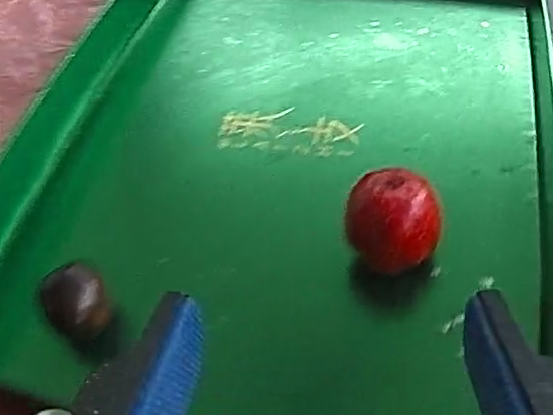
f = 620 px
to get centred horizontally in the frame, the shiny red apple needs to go left.
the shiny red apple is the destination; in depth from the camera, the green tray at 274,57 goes closer
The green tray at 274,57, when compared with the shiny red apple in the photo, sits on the left.
